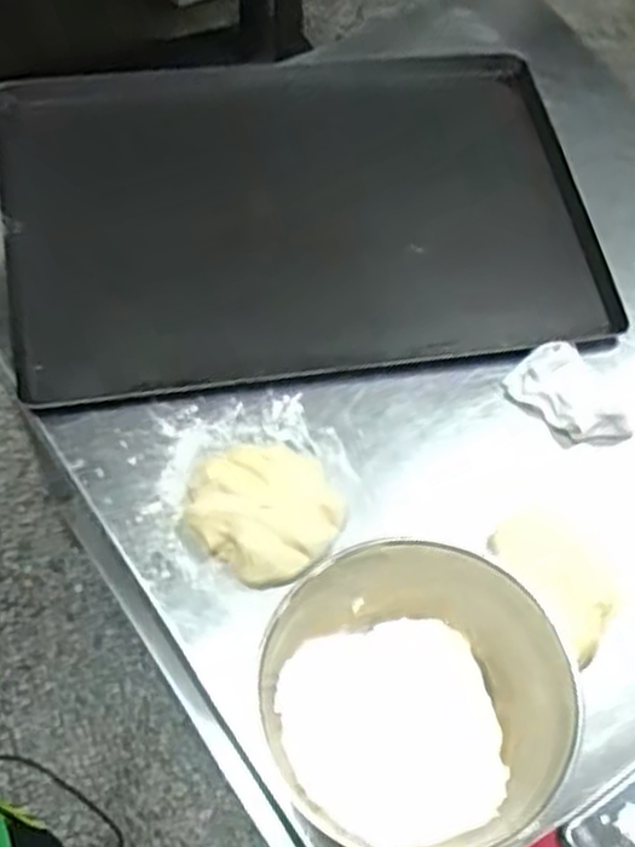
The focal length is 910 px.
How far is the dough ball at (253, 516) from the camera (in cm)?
79.7
